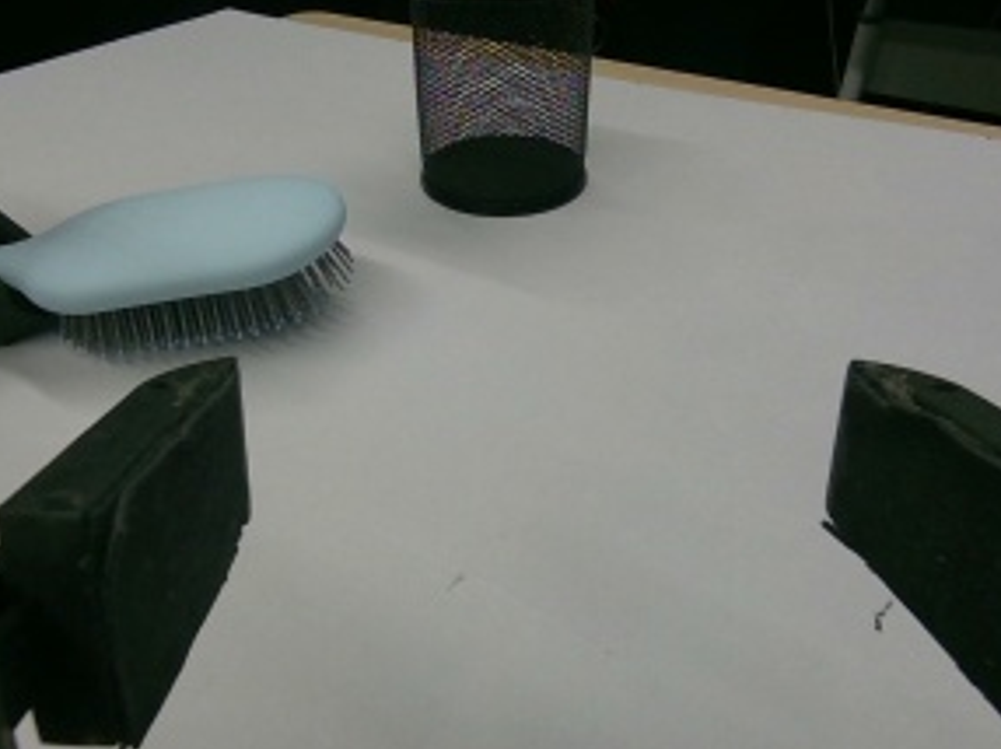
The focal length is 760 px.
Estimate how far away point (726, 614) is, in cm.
18.8
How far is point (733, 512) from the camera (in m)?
0.213
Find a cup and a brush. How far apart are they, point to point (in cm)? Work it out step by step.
Cup: at (502, 1), depth ≈ 29.4 cm
Brush: at (208, 264), depth ≈ 25.7 cm
Gap in the image plane ≈ 14.7 cm
Depth gap = 29.4 - 25.7 = 3.7 cm
Distance = sqrt(gap in the image plane^2 + depth gap^2) = sqrt(14.7^2 + 3.7^2) = 15.2 cm
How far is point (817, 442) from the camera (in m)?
0.233
